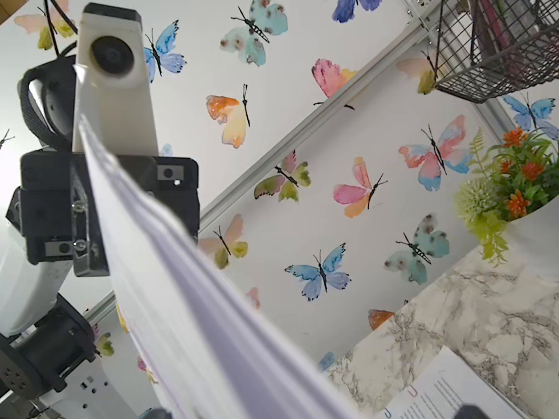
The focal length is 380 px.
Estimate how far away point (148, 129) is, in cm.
22.1
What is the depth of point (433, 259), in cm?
82.0
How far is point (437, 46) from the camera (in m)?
0.727
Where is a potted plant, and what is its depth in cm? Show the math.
Pixel: (521, 206)
Endpoints: (502, 142), (549, 279)
Size in pixels = √((549 − 502)² + (279 − 142)²) = 145 px
Actual size ≈ 18.7 cm
Depth = focal length × actual size ÷ size in pixels = 380 × 18.7 ÷ 145 = 49.0 cm
